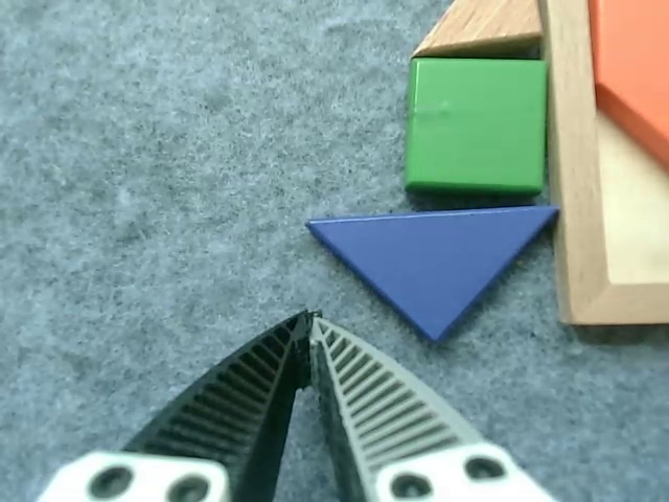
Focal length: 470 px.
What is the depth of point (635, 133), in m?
0.12
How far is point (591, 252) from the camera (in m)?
0.11
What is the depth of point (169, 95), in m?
0.13
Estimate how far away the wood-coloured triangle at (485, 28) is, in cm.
11.5
